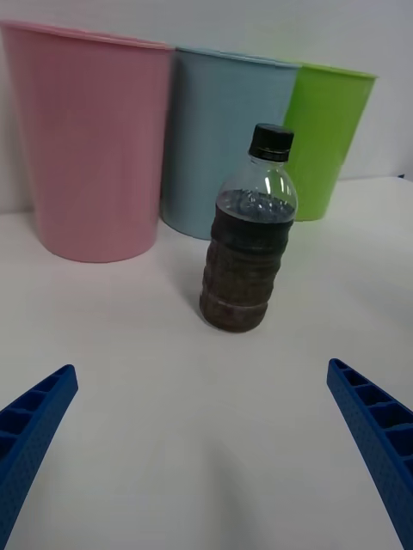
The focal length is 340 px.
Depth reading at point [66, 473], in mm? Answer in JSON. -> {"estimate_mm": 196}
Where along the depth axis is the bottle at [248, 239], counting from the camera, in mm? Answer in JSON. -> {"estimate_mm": 268}
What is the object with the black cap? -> It is a clear plastic bottle holding a dark liquid.
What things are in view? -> A pink bin, a light blue bin, a lime green bin, a bottle of dark liquid, a white surface and two blue gripper fingers are in view.
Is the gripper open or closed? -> The gripper is open.
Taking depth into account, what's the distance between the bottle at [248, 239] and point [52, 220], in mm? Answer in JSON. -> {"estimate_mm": 224}
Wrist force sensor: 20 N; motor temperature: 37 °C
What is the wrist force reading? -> 20 N
